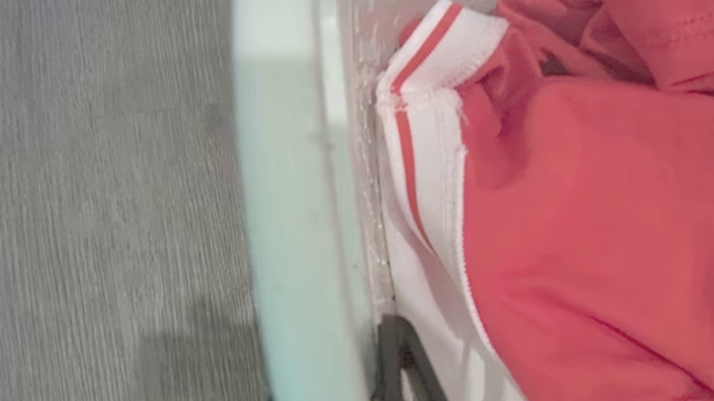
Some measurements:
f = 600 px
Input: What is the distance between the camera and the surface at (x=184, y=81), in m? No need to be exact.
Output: It's 0.38 m away.
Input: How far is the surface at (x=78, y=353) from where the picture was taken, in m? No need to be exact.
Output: About 0.36 m.
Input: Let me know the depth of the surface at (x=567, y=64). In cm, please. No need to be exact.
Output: It's 18 cm away.
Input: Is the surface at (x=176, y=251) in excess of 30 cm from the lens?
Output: Yes.
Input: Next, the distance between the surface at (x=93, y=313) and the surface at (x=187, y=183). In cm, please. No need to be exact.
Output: Straight line: 10 cm.
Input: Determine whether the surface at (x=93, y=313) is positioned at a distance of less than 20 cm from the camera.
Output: No.
